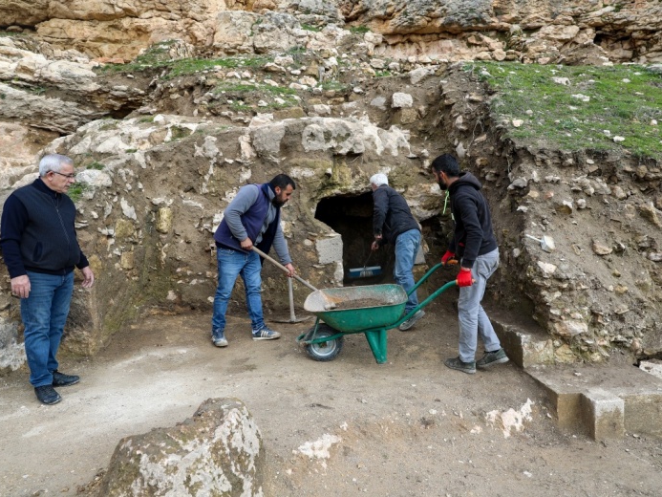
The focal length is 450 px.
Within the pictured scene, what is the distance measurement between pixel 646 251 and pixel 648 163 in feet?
3.25

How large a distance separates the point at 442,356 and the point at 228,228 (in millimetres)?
2296

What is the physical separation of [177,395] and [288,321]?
69.5 inches

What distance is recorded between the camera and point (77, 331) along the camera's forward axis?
3957mm

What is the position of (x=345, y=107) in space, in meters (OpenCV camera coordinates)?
(0.22, -2.13, 6.87)

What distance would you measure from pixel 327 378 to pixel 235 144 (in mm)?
3015

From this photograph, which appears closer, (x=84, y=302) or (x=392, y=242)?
(x=84, y=302)

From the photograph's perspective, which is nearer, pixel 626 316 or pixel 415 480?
pixel 415 480

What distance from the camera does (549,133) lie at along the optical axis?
16.6 ft

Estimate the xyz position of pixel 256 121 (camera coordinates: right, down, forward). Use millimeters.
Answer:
(-1003, -1703, 6107)

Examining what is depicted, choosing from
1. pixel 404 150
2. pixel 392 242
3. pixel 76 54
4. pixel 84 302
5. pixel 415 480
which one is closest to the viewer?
pixel 415 480

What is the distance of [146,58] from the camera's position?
8.32m

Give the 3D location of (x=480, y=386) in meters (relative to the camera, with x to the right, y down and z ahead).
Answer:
(1.19, 1.09, 3.57)

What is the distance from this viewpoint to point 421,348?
427 centimetres

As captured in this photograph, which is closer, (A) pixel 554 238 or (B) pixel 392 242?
(A) pixel 554 238

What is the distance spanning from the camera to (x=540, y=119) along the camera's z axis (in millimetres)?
5379

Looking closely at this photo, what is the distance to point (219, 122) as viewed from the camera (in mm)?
6140

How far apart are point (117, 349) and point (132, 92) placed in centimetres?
501

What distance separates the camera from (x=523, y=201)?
451cm

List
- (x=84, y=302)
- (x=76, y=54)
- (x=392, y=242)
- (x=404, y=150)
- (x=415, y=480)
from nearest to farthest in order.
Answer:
1. (x=415, y=480)
2. (x=84, y=302)
3. (x=392, y=242)
4. (x=404, y=150)
5. (x=76, y=54)

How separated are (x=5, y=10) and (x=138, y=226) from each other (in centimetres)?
824

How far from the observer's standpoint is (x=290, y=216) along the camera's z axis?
5286mm

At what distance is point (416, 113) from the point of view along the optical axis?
21.2ft
